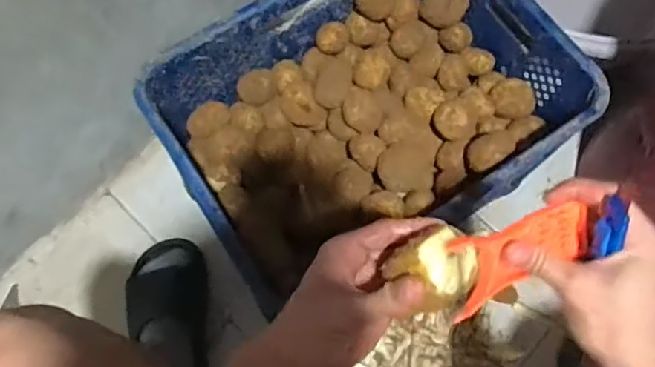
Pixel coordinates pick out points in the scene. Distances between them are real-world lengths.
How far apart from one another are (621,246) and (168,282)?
652 mm

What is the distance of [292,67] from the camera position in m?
0.839

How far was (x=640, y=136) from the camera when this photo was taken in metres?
0.829

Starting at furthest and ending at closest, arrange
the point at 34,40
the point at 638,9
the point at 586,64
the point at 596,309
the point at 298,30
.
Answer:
the point at 638,9 > the point at 298,30 > the point at 586,64 > the point at 34,40 > the point at 596,309

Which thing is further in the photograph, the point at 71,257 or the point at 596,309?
the point at 71,257

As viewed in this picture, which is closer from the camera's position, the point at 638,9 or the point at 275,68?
the point at 275,68

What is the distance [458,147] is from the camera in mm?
788

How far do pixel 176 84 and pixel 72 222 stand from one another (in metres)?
0.329

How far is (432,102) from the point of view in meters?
0.798

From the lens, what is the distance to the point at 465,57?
0.851 meters

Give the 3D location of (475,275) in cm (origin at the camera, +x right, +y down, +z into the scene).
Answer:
(9.9, 6.1, 38.5)

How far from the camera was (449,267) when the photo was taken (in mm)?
362

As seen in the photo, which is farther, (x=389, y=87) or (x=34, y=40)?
(x=389, y=87)

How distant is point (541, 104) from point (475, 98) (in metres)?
0.128

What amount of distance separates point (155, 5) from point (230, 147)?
203 mm

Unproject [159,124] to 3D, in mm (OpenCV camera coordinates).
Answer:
(-192, -67, 669)

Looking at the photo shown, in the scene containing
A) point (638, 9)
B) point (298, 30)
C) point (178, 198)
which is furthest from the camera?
point (638, 9)

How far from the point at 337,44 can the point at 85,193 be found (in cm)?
45.6

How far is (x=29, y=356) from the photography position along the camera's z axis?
402mm

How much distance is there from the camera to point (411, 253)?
375 mm

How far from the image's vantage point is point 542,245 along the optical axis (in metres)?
0.411

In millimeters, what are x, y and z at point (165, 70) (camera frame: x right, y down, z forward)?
(-198, -139, 718)

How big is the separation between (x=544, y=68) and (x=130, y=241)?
2.161 ft
